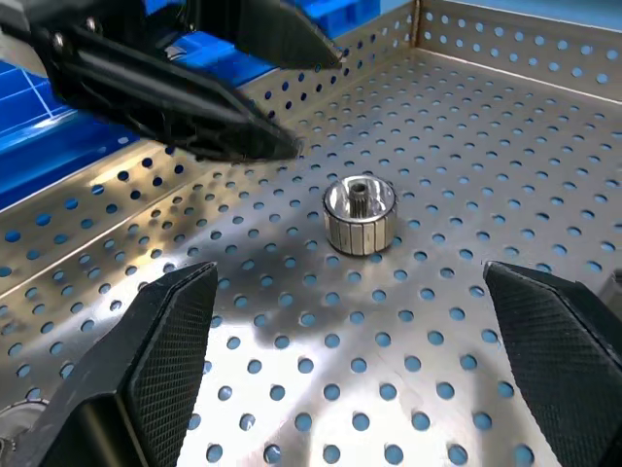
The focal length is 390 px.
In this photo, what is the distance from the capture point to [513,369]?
8.8 centimetres

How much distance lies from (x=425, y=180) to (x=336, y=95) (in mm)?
116

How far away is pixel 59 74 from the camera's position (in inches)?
4.46

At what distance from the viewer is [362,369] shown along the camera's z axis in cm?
15.2

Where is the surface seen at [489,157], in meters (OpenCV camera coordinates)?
(0.109, -0.046, 0.227)

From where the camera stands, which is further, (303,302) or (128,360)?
(303,302)

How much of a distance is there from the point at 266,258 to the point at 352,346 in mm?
64

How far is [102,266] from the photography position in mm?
206

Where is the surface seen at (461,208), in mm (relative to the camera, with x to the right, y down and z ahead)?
(82, -13, 201)

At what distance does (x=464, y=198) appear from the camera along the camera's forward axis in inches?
8.09

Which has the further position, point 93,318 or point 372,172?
point 372,172

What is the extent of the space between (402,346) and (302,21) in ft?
0.472

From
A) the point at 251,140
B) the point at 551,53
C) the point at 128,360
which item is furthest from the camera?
the point at 551,53

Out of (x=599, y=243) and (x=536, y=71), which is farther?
(x=536, y=71)

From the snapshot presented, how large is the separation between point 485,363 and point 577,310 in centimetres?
8.7

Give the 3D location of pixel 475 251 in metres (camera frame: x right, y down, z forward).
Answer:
(0.081, 0.008, 0.182)

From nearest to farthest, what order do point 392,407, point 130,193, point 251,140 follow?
point 251,140 → point 392,407 → point 130,193

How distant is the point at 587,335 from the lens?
6.5 centimetres

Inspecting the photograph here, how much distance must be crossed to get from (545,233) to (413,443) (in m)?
0.119

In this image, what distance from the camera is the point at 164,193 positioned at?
23.8 cm

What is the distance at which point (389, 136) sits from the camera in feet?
0.824

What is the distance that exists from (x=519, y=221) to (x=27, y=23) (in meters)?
0.211

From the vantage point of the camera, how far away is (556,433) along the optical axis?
0.234 ft
